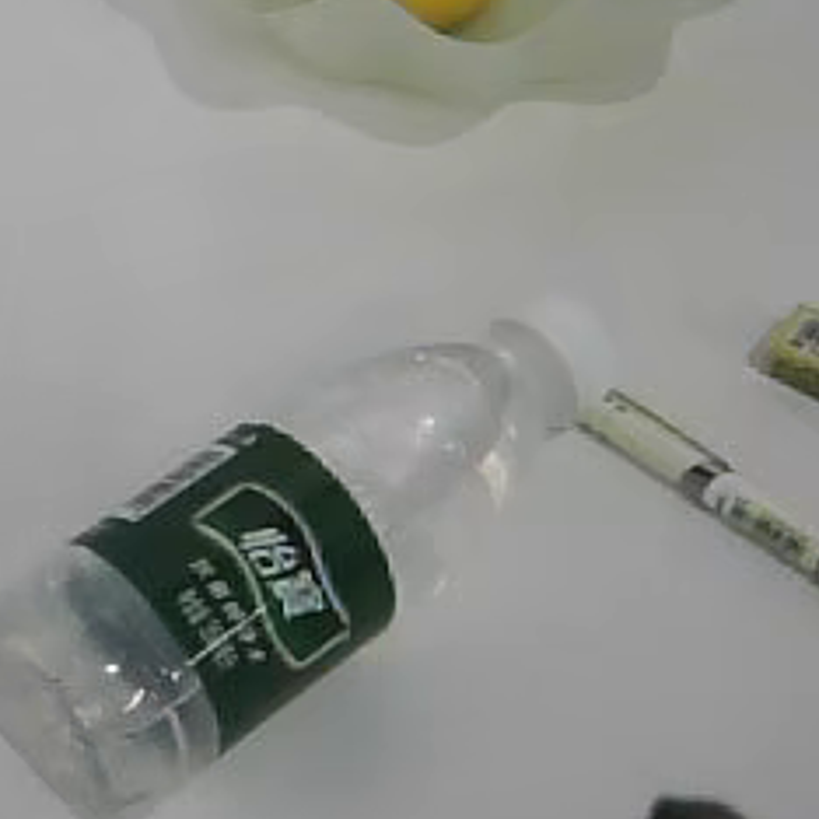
### For the yellow eraser to come early in a sideways sweep across the picture, which side should the sweep start on, right or left?
right

### If a robot told to pick up whichever of the yellow eraser or the bottle located at (271, 558) is on the right grabbed the wrong one, which did it grab?
the bottle

### If the image is revealed gradually from the bottom up, which of the yellow eraser or the bottle located at (271, 558) appears last?
the yellow eraser

